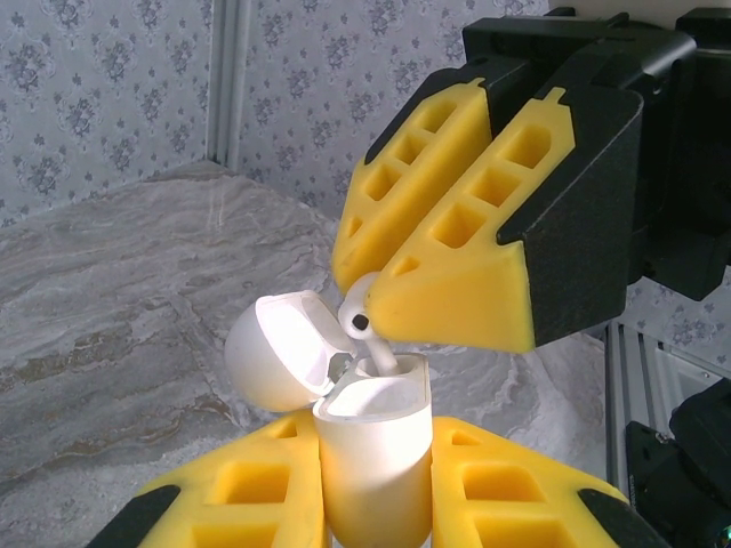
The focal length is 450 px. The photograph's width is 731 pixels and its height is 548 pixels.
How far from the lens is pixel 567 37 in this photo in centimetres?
10.1

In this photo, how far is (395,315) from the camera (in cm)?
9.5

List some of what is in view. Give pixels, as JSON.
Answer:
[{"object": "open case", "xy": [371, 400]}]

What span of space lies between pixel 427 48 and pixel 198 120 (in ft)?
1.31

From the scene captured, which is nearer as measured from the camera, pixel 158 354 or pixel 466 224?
pixel 466 224

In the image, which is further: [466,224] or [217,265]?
[217,265]

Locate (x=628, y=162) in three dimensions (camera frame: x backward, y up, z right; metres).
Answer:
(-0.084, 0.021, 0.050)

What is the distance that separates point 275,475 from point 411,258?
4.9cm

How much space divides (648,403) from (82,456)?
1.965 feet

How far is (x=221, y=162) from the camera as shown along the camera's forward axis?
0.83 m

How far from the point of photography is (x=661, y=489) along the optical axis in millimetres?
382

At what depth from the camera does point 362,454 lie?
0.07 m

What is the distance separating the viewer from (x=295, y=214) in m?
0.71

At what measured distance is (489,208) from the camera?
0.293 feet

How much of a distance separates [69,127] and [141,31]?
161mm

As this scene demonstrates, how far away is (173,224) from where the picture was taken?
0.60 metres

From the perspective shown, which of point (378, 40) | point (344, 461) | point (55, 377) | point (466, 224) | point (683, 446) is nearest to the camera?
point (344, 461)

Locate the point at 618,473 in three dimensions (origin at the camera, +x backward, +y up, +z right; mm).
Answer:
(-439, -197, 253)
